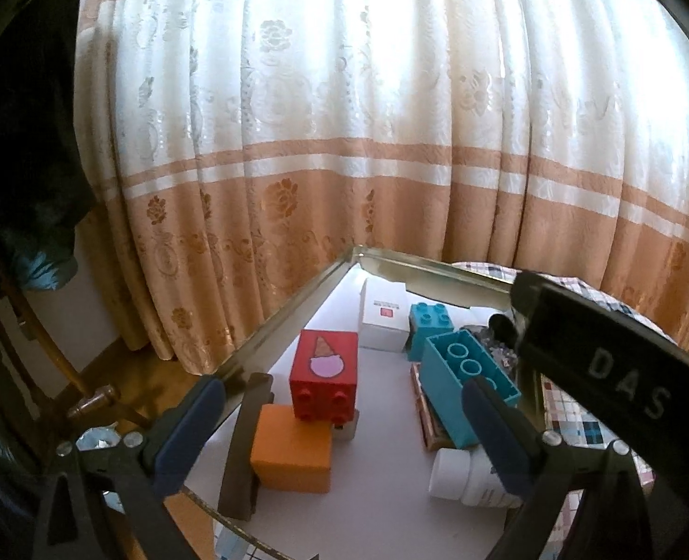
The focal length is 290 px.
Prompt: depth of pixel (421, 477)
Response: The camera is separated from pixel (421, 477) by 137 millimetres.

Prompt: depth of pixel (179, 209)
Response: The camera is separated from pixel (179, 209) by 651 millimetres.

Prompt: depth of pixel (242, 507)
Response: The camera is separated from pixel (242, 507) by 102 millimetres.

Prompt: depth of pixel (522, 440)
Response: The camera is separated from pixel (522, 440) by 59 millimetres.

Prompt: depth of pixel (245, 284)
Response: The camera is separated from pixel (245, 284) by 679 millimetres.

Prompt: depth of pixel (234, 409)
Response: The camera is separated from pixel (234, 409) by 172 millimetres.

